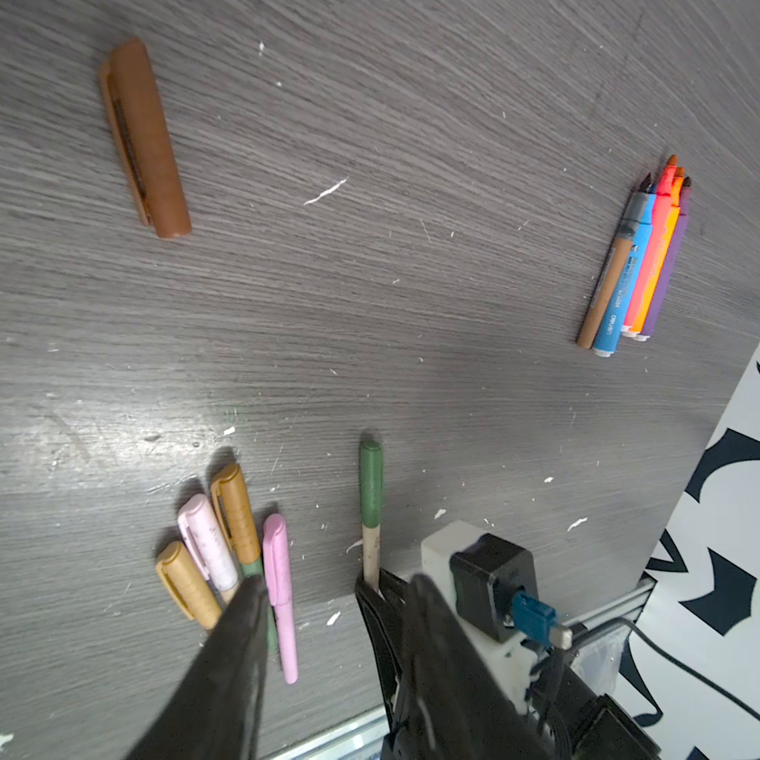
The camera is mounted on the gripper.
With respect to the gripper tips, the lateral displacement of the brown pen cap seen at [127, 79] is 0.06 meters to the left.
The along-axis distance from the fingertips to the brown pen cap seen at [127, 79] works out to 0.10 meters.
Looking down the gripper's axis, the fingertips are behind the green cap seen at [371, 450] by 0.15 meters.
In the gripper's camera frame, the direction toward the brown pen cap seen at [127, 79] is up.
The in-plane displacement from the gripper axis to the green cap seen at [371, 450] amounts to 0.03 meters to the right and 0.07 meters down.
